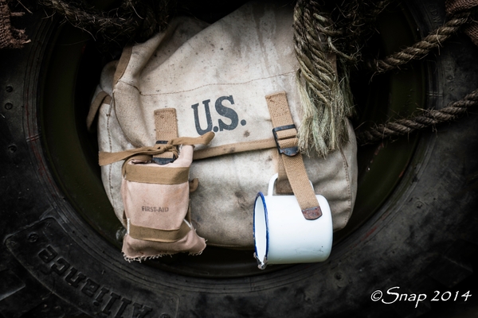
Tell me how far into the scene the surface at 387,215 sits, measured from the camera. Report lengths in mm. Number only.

924

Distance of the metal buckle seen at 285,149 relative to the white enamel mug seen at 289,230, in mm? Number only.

105

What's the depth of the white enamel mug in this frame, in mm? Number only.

783

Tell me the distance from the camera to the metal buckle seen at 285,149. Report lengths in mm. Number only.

818

